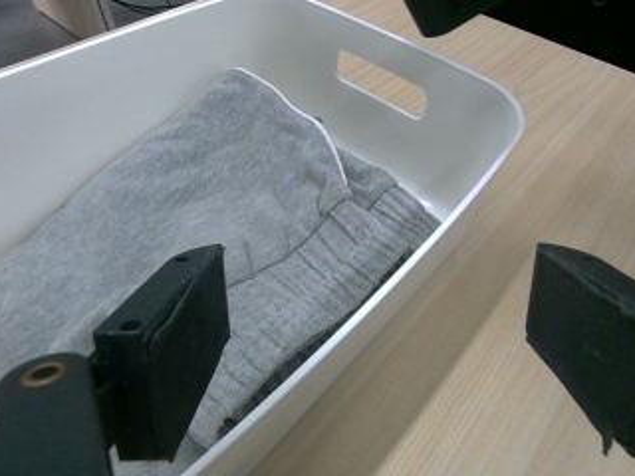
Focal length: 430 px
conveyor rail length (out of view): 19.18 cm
> depth from camera for the spot seen at (225, 221)
Measure in centimetres.
23.4 centimeters.
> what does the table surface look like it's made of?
light wood or wood laminate
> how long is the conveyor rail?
19.18 cm
> Give the 3D distance separating the spot seen at (225, 221) and the spot at (532, 203). Measure in centimetres.
21.3 centimeters.
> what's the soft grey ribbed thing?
folded fabric, probably clothing
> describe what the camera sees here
A white bin holding folded grey fabric sits on a light wood-look surface, with black gripper parts at the edges of the view.
> Looking at this photo, what's the depth of the spot at (532, 203) (centimetres)?
29.7 centimeters.
